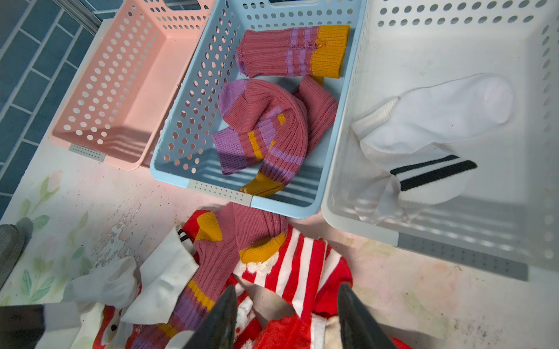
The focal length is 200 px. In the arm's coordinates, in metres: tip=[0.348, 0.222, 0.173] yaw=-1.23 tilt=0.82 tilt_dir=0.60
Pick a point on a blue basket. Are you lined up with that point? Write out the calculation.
Blue basket: pixel (194, 105)
Where the gripper would land, going straight down: (313, 270)
Offset right in the image ≈ -0.155 m
Offset up in the image ≈ 0.199 m
Image right, in the arm's axes = (cos(yaw), sin(yaw)) = (cos(-1.23), sin(-1.23)) = (0.334, -0.942)
Image up, in the arm's axes = (-sin(yaw), cos(yaw)) = (0.942, 0.334)
Move = offset right · image right + offset up · image up = -0.155 · (0.334, -0.942) + 0.199 · (0.942, 0.334) = (0.136, 0.212) m
Goal = tip + move = (0.348, 0.222) + (0.136, 0.212) = (0.484, 0.434) m
Length of the move = √(0.136² + 0.212²) = 0.252 m
Lined up (within 0.02 m)? 0.252 ≥ 0.02, so no
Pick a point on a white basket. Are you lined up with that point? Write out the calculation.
White basket: pixel (423, 30)
Where the gripper would land, going straight down: (313, 270)
Offset right in the image ≈ 0.165 m
Offset up in the image ≈ 0.296 m
Image right, in the arm's axes = (cos(yaw), sin(yaw)) = (cos(-1.23), sin(-1.23)) = (0.334, -0.942)
Image up, in the arm's axes = (-sin(yaw), cos(yaw)) = (0.942, 0.334)
Move = offset right · image right + offset up · image up = 0.165 · (0.334, -0.942) + 0.296 · (0.942, 0.334) = (0.334, -0.057) m
Goal = tip + move = (0.348, 0.222) + (0.334, -0.057) = (0.682, 0.165) m
Length of the move = √(0.334² + (-0.057)²) = 0.339 m
Lined up (within 0.02 m)? 0.339 ≥ 0.02, so no
